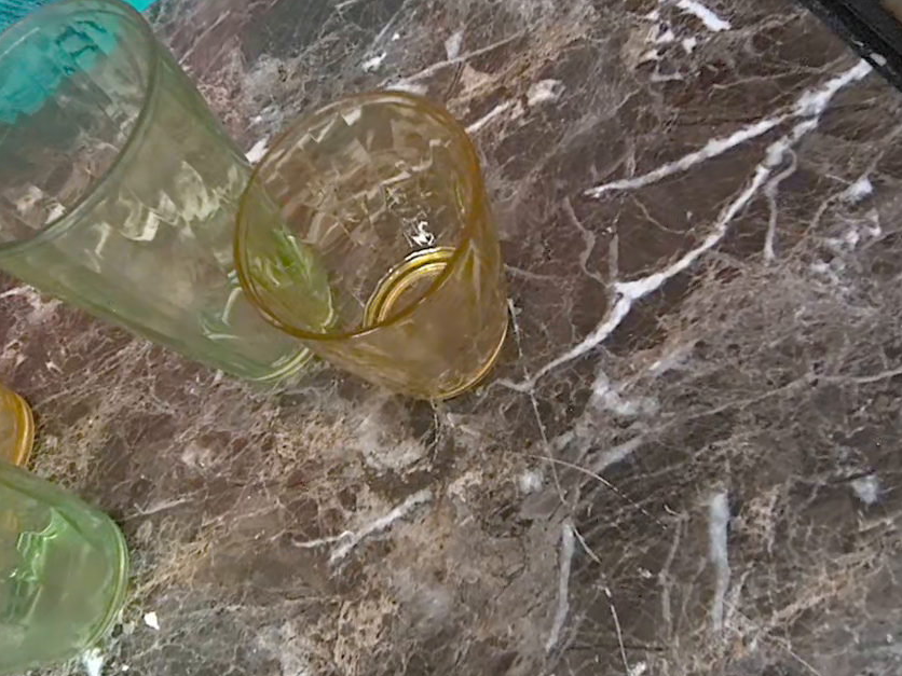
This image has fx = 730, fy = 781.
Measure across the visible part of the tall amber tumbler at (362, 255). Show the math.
True size ~ 8.3 cm
Edges: (240, 283), (493, 226)
Apparent size = sqrt((493 - 240)**2 + (283 - 226)**2) = 259 px
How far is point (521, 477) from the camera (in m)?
0.276
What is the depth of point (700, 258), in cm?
28.2
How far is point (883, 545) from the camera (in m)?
0.232
